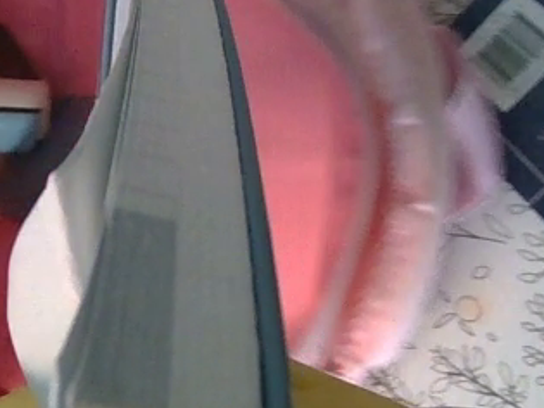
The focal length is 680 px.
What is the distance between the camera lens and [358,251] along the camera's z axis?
222 millimetres

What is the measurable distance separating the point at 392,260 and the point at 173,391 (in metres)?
0.176

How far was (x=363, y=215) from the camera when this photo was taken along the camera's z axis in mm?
220

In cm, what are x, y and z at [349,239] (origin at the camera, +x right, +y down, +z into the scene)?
(2.4, 1.1, 22.1)

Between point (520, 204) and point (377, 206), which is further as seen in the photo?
point (520, 204)

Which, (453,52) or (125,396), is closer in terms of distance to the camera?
(125,396)

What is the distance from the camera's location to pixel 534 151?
0.237 meters

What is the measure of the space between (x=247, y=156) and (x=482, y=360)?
0.207 m

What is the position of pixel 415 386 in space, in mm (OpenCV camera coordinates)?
(51, 66, 267)

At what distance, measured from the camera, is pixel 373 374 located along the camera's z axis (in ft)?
0.911

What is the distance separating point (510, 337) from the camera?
246 millimetres

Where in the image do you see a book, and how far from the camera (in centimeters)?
[178, 163], 6.4 centimeters

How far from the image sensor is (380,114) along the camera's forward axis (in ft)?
0.702

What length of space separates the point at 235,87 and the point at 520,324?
0.655 feet

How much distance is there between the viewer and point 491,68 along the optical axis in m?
0.247

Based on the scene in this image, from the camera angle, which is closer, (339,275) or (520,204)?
(339,275)

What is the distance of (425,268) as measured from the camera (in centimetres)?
22.6

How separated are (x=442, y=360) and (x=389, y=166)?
3.28 inches
